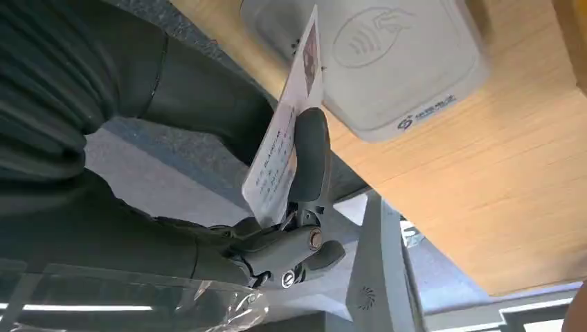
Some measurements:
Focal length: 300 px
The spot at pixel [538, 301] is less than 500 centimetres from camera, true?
Yes.
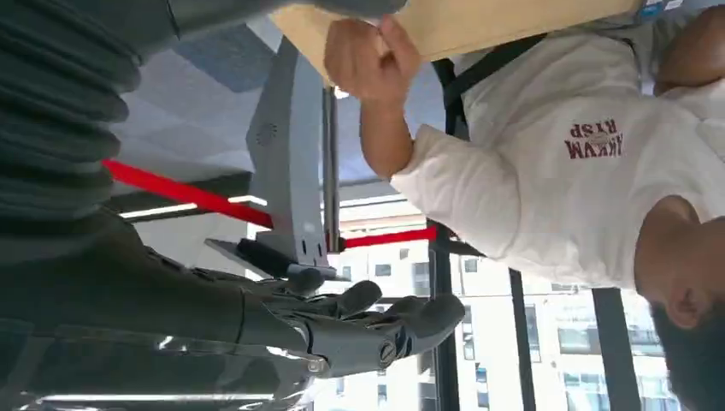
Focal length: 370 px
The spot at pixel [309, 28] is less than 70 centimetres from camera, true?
Yes.
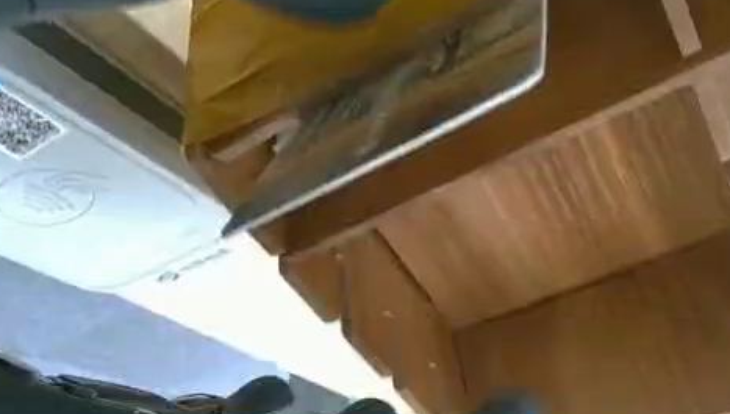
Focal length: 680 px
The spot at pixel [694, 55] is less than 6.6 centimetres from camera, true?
No.
